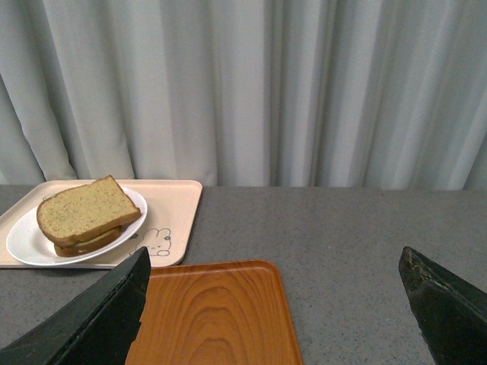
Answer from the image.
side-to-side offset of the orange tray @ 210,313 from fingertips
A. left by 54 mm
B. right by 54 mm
A. left by 54 mm

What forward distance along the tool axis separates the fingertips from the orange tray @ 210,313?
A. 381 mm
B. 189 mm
B. 189 mm

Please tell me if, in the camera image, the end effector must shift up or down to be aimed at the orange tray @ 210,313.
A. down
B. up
A. down

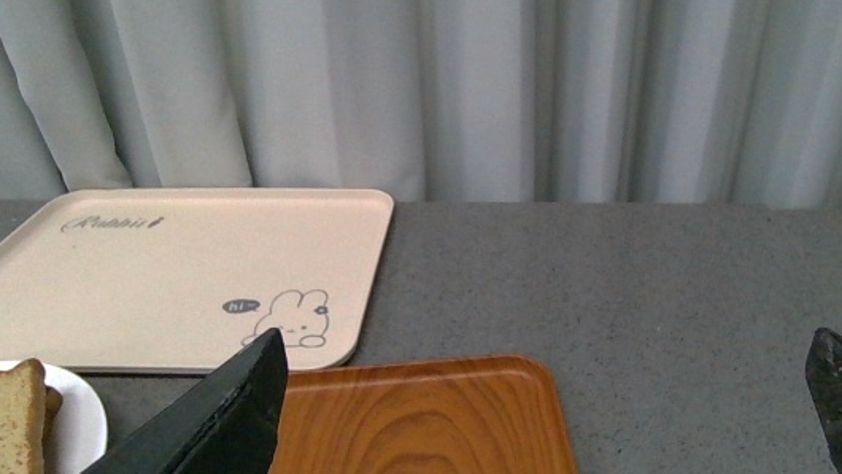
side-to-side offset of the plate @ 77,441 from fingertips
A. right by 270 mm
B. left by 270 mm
B. left by 270 mm

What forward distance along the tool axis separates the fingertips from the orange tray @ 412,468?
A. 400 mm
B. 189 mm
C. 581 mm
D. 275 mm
B. 189 mm

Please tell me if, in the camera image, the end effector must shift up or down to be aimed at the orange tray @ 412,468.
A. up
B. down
B. down

